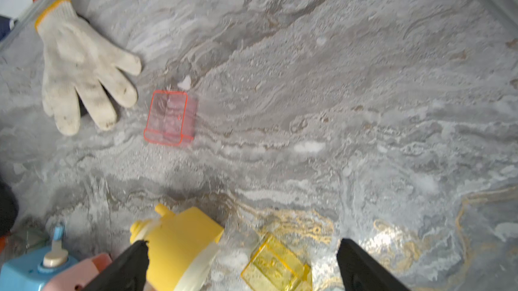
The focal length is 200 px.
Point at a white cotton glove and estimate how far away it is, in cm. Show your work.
Position in the image: (84, 69)
Edge pixels: (44, 110), (105, 37)
Size in pixels = sqrt((105 - 44)**2 + (110 - 37)**2) = 95 px
Real size ~ 13.6 cm
Depth = focal length * real size / size in pixels = 200 * 13.6 / 95 = 28.6 cm
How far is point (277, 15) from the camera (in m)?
0.25
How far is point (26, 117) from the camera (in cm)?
36.7
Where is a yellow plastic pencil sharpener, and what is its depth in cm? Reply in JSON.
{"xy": [180, 250], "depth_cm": 18.5}
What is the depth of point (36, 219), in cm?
34.1
